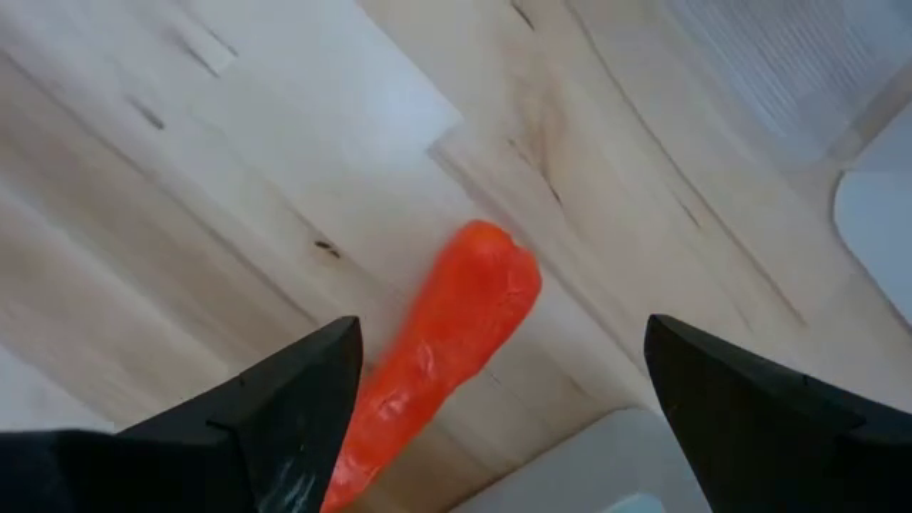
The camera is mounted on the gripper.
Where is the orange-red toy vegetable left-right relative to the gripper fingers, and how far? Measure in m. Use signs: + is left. 0.003
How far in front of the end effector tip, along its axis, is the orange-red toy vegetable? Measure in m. 0.045
